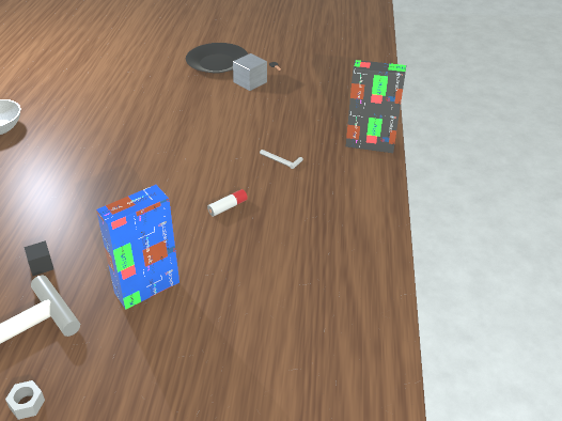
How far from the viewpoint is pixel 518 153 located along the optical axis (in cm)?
226.3

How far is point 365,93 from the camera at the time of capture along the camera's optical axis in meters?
1.157

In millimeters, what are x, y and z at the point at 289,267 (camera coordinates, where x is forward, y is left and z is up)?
(1004, -12, -88)

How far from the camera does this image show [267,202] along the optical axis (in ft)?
3.668

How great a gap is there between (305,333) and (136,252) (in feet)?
0.856

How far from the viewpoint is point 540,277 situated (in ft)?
6.015

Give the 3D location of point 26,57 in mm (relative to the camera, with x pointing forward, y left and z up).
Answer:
(1508, 623, 374)

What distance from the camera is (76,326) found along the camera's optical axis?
894 mm

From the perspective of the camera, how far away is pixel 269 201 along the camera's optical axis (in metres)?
1.120

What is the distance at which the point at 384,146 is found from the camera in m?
1.224

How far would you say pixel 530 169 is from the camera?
7.207 feet

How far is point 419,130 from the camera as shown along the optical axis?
235.9 centimetres

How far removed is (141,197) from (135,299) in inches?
6.56

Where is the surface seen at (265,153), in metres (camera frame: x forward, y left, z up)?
(1.213, 0.030, 0.109)
